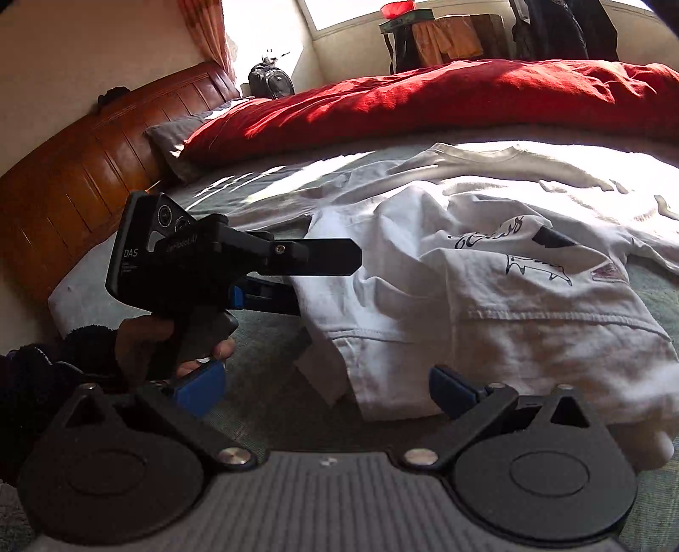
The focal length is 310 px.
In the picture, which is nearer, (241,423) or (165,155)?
(241,423)

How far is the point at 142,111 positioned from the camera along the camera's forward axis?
3.803 feet

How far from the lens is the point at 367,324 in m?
0.222

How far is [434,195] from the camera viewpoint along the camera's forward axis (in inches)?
15.14

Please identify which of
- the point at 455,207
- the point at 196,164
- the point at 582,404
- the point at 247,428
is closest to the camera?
the point at 582,404

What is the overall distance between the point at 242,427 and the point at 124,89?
166.7cm

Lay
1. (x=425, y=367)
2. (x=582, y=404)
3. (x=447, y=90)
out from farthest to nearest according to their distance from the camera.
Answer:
(x=447, y=90)
(x=425, y=367)
(x=582, y=404)

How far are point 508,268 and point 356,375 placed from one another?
12.2 centimetres

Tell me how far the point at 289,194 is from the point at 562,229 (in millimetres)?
437

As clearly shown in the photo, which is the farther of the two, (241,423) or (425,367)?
(241,423)

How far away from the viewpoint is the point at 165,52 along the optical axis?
1192mm

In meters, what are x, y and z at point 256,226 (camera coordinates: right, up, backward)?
(-0.119, 0.110, -0.514)

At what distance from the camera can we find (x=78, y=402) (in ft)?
0.206

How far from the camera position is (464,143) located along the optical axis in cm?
52.9

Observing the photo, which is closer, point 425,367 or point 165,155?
point 425,367

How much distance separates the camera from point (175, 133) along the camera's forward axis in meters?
1.215

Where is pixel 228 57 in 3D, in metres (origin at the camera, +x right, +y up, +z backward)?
(-0.602, 1.420, -1.461)

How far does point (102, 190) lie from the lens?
107.5 cm

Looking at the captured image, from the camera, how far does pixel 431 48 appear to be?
1302 millimetres

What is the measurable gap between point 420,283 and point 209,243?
0.516 ft

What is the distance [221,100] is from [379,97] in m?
1.244

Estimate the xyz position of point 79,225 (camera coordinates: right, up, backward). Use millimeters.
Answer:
(-1059, 285, -1015)

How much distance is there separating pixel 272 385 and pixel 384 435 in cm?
10.4
